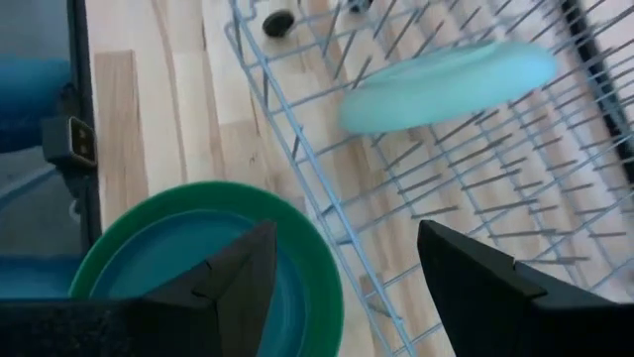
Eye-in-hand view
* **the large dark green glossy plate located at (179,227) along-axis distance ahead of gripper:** 0.19 m
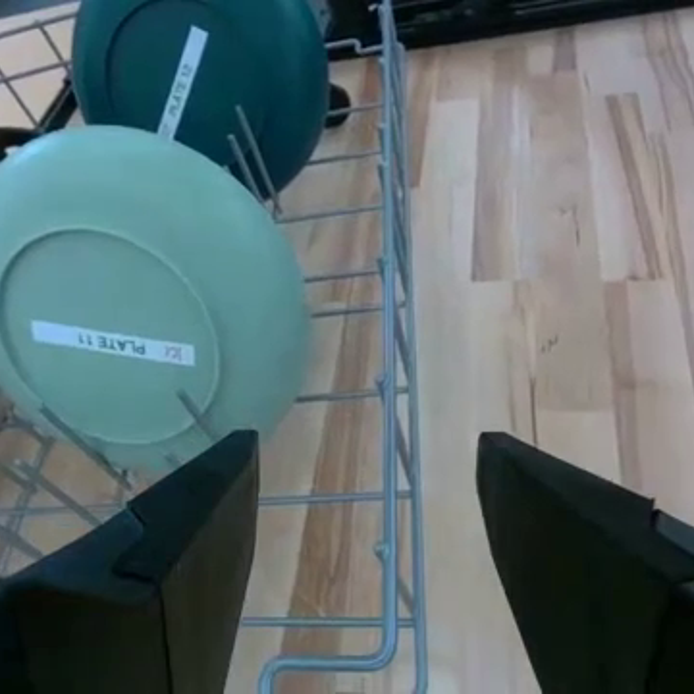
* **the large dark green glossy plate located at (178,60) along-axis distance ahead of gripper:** 0.38 m
